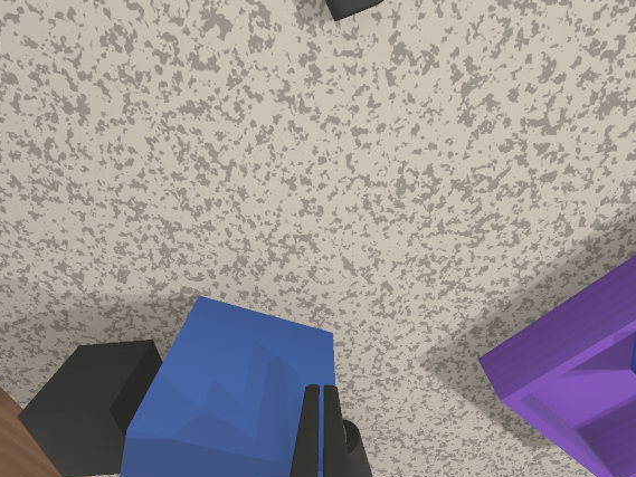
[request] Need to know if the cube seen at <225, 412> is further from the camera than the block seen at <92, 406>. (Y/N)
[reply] N
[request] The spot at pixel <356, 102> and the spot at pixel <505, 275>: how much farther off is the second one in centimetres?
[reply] The range offset of the spot at pixel <505, 275> beyond the spot at pixel <356, 102> is 3.0 centimetres.
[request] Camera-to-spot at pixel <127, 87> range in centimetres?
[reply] The distance from the camera to the spot at pixel <127, 87> is 11.5 centimetres.
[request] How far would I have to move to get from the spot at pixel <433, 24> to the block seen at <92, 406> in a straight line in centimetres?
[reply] The distance from the spot at pixel <433, 24> to the block seen at <92, 406> is 18.2 centimetres.
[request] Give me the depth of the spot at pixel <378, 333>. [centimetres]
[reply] The camera is separated from the spot at pixel <378, 333> by 16.1 centimetres.
